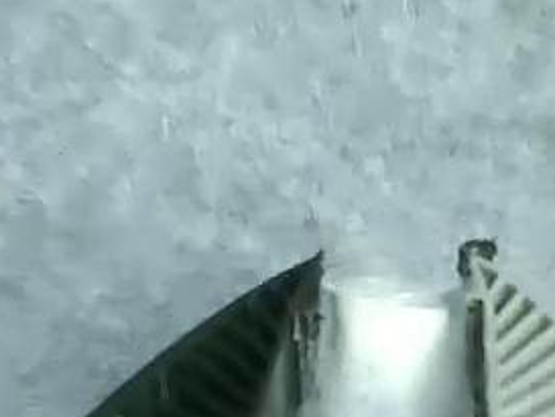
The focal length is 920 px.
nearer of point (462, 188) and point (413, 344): point (413, 344)
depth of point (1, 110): 15.6cm
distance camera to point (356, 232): 15.9cm
